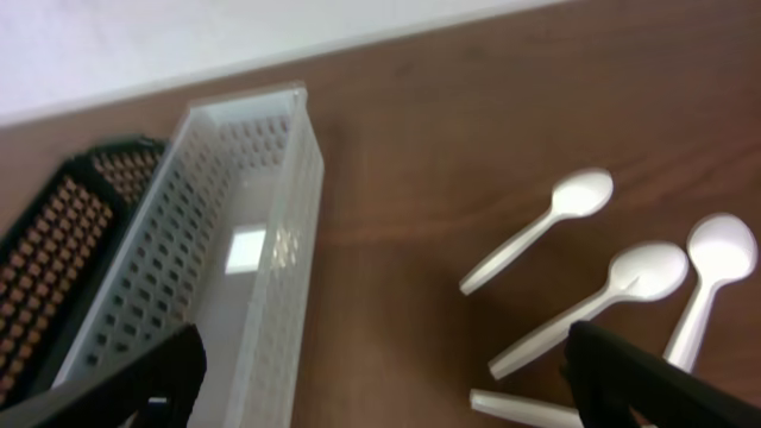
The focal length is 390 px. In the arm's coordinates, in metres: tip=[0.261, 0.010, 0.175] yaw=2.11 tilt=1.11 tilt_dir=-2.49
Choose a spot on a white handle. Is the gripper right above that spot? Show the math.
White handle: pixel (519, 243)
Spot straight below the gripper: below the picture
Gap right in the picture ≈ 0.074 m
Gap up in the picture ≈ 0.141 m
Picture right, in the arm's axes = (cos(yaw), sin(yaw)) = (cos(2.11), sin(2.11)) = (-0.513, 0.858)
Picture up, in the arm's axes = (-sin(yaw), cos(yaw)) = (-0.858, -0.513)
Move = gap right × picture right + gap up × picture up = 0.074 × (-0.513, 0.858) + 0.141 × (-0.858, -0.513) = (-0.159, -0.009) m
Target = tip + move = (0.261, 0.010) + (-0.159, -0.009) = (0.102, 0.001) m
Distance to move = √((-0.159)² + (-0.009)²) = 0.159 m
Lined up (within 0.02 m)? 0.159 ≥ 0.02, so no
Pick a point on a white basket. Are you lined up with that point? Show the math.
White basket: pixel (236, 186)
Spot straight below the gripper: below the picture
Gap right in the picture ≈ -0.197 m
Gap up in the picture ≈ 0.249 m
Picture right, in the arm's axes = (cos(yaw), sin(yaw)) = (cos(2.11), sin(2.11)) = (-0.513, 0.858)
Picture up, in the arm's axes = (-sin(yaw), cos(yaw)) = (-0.858, -0.513)
Move = gap right × picture right + gap up × picture up = -0.197 × (-0.513, 0.858) + 0.249 × (-0.858, -0.513) = (-0.113, -0.297) m
Target = tip + move = (0.261, 0.010) + (-0.113, -0.297) = (0.148, -0.287) m
Distance to move = √((-0.113)² + (-0.297)²) = 0.318 m
Lined up (within 0.02 m)? 0.318 ≥ 0.02, so no
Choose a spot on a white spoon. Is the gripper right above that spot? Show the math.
White spoon: pixel (722, 250)
Spot straight below the gripper: below the picture
Gap right in the picture ≈ 0.206 m
Gap up in the picture ≈ 0.114 m
Picture right, in the arm's axes = (cos(yaw), sin(yaw)) = (cos(2.11), sin(2.11)) = (-0.513, 0.858)
Picture up, in the arm's axes = (-sin(yaw), cos(yaw)) = (-0.858, -0.513)
Move = gap right × picture right + gap up × picture up = 0.206 × (-0.513, 0.858) + 0.114 × (-0.858, -0.513) = (-0.203, 0.118) m
Target = tip + move = (0.261, 0.010) + (-0.203, 0.118) = (0.058, 0.128) m
Distance to move = √((-0.203)² + 0.118²) = 0.235 m
Lined up (within 0.02 m)? 0.235 ≥ 0.02, so no
